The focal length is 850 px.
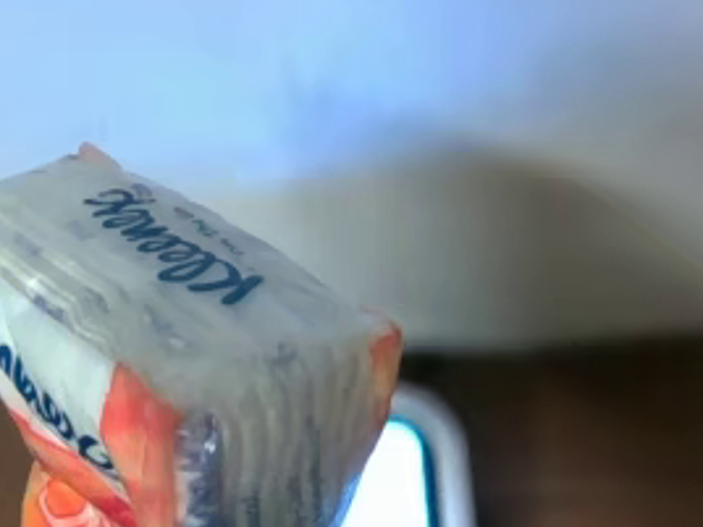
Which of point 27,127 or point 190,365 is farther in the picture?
point 27,127

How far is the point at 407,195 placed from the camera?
0.30m

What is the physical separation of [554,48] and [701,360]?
0.17m

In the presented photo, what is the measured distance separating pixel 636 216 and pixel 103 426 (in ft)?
0.85

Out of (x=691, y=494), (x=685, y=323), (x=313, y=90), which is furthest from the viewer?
(x=685, y=323)

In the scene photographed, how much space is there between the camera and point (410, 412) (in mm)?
268

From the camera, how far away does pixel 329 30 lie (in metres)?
0.24

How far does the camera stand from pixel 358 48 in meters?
0.24

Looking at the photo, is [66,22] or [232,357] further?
[66,22]

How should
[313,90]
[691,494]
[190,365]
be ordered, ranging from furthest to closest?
[691,494] → [313,90] → [190,365]

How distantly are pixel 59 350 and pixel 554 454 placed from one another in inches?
11.56

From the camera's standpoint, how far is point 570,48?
9.63 inches

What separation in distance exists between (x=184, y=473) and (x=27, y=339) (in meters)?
0.03

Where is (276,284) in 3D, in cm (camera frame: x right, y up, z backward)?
(-0.8, -0.2, -8.5)

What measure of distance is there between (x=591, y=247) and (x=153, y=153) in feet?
0.52

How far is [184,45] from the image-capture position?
24.3cm

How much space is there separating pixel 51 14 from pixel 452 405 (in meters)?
0.22

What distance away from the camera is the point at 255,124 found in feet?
0.88

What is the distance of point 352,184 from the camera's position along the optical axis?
292 millimetres

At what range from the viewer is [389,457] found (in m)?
0.27

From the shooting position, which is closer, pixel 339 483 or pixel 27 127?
pixel 339 483

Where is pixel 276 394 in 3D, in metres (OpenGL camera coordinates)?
(-0.006, -0.011, -0.071)

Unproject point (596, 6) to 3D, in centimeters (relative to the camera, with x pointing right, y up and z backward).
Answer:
(6.2, 6.6, -23.3)
